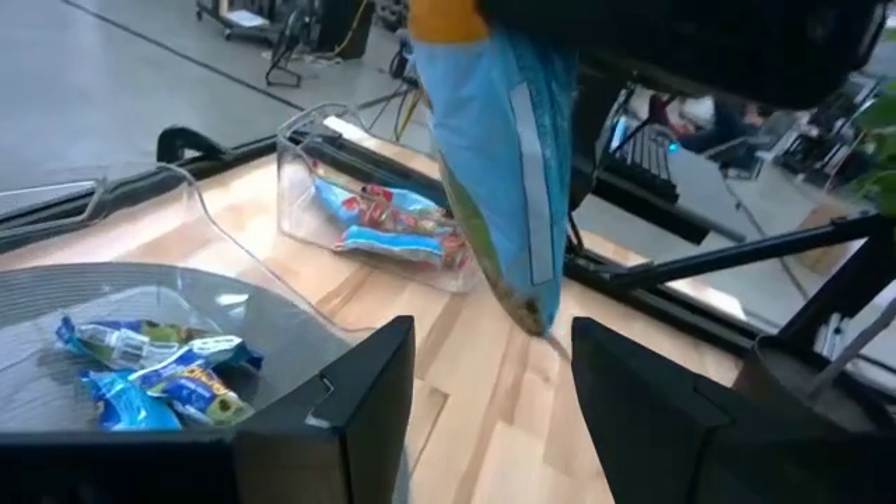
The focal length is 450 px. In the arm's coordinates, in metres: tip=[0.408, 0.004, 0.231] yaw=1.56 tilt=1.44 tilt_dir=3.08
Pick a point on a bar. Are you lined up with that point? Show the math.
Bar: at (506, 154)
Spot straight below the gripper: (493, 334)
Error right in the picture ≈ -0.017 m (measured in the arm's xy plane; from this camera angle, the point appears right of the landing spot)
Error up in the picture ≈ -0.008 m (measured in the arm's xy plane; from this camera angle, the point appears above the landing spot)
Picture right, in the arm's axes = (cos(yaw), sin(yaw)) = (cos(1.56), sin(1.56)) = (0.011, 1.000)
Picture up, in the arm's axes = (-sin(yaw), cos(yaw)) = (-1.000, 0.011)
Move = error right × picture right + error up × picture up = -0.017 × (0.011, 1.000) + (-0.008) × (-1.000, 0.011) = (0.008, -0.017) m
New position = tip + move = (0.408, 0.004) + (0.008, -0.017) = (0.416, -0.013) m
Length of the move = √(0.008² + (-0.017)²) = 0.019 m
Lined up (within 0.02 m)? 0.019 < 0.02, so yes
